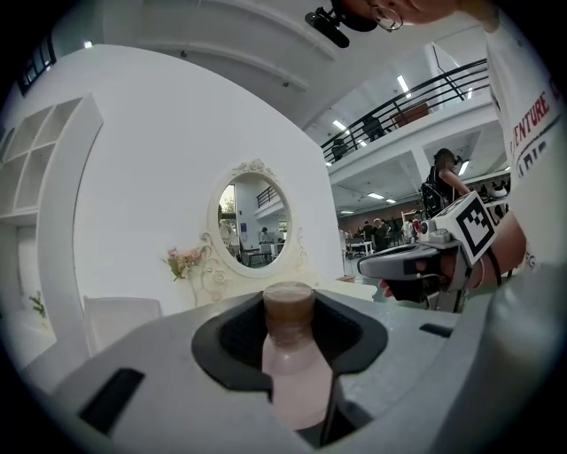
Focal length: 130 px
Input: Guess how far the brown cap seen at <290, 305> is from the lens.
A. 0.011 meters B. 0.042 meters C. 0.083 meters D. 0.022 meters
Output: C
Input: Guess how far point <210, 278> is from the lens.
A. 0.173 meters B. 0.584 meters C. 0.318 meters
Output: B
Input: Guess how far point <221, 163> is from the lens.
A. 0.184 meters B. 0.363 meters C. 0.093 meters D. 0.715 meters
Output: D
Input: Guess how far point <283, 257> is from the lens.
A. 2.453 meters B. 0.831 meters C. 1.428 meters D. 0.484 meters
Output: B
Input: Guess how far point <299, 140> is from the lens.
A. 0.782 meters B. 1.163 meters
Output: B
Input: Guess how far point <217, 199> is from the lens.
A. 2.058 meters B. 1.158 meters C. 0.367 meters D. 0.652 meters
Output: D
